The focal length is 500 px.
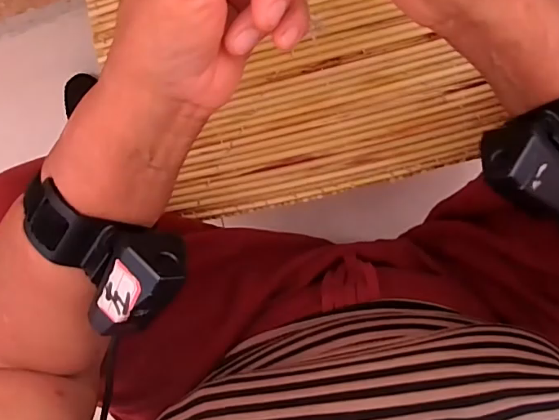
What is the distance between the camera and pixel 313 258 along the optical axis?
1.530ft

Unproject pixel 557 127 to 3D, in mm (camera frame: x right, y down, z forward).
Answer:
(140, -32, 222)

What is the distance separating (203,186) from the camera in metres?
0.506

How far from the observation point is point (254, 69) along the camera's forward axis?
0.464m

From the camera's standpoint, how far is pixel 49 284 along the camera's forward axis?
0.254 m

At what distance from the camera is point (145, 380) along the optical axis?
0.409 metres

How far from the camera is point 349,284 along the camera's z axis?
0.429 metres

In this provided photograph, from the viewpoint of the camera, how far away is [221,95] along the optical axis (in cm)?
22.9

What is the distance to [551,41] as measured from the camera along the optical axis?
0.641ft

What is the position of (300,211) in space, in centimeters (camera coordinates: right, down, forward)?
(3.2, 0.3, 76.0)

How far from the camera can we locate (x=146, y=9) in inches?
7.06

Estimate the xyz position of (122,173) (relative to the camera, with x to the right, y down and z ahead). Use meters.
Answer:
(-0.073, -0.016, 0.226)
